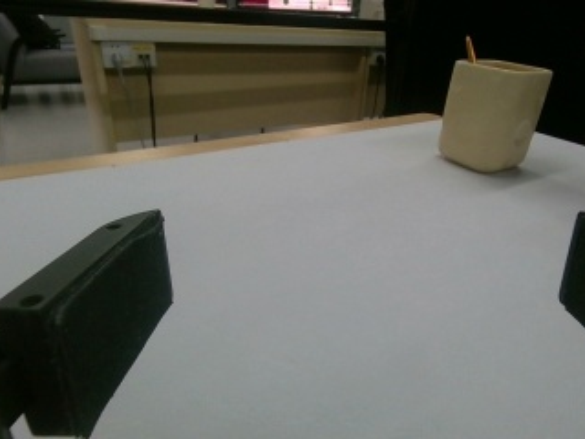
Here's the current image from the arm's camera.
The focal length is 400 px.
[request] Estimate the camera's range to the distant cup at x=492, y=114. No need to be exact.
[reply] 397 millimetres
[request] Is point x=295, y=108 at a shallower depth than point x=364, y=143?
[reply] nope
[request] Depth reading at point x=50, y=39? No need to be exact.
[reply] 3067 millimetres
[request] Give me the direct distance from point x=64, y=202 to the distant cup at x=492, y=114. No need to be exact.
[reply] 406 millimetres
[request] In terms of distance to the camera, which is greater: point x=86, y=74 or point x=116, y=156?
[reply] point x=86, y=74
